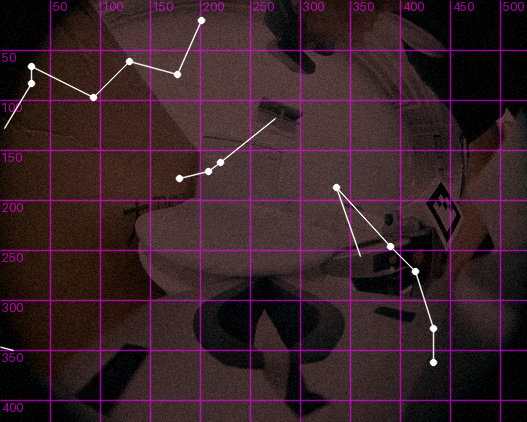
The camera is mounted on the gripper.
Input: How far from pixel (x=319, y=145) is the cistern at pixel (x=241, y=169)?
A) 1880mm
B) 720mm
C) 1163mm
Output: B
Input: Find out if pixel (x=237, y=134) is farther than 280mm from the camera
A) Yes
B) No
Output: A
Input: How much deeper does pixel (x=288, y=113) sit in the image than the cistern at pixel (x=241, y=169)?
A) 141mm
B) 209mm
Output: B
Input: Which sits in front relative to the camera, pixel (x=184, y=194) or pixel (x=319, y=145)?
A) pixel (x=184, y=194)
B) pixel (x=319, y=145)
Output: A
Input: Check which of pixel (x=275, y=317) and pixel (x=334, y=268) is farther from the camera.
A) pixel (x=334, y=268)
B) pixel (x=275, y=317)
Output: A
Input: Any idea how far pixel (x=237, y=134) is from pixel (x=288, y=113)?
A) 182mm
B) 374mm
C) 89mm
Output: B
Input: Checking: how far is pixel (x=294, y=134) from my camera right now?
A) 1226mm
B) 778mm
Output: B
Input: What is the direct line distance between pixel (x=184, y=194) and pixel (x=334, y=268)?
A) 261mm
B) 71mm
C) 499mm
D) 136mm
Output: C
